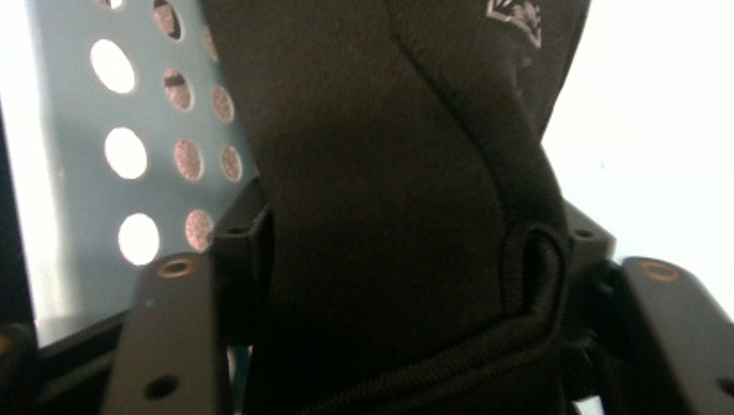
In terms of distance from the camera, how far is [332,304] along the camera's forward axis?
0.075 metres

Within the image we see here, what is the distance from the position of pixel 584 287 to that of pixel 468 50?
52 millimetres

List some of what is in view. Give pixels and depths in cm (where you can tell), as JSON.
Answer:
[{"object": "black glove", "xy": [384, 156], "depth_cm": 7.4}, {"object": "perforated basket wall", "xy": [77, 102]}]

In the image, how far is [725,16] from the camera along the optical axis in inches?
4.04

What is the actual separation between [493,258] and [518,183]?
0.015 meters

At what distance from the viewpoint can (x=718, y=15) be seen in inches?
4.05

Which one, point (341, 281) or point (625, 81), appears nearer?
point (341, 281)

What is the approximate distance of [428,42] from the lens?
0.074 m

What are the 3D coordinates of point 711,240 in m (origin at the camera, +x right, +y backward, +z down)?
(0.094, -0.105, 0.009)

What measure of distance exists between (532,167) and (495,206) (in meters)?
0.011

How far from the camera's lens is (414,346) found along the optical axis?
0.075 metres

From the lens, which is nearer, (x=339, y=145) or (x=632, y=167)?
(x=339, y=145)

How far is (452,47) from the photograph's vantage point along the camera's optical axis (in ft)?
0.242

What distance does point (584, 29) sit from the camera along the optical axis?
10.9cm

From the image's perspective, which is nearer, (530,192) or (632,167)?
(530,192)

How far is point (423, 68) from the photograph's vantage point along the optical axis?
0.241 feet

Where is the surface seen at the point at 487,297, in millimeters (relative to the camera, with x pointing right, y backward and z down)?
(23, -74, 17)

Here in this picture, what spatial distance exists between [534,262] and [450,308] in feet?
0.061
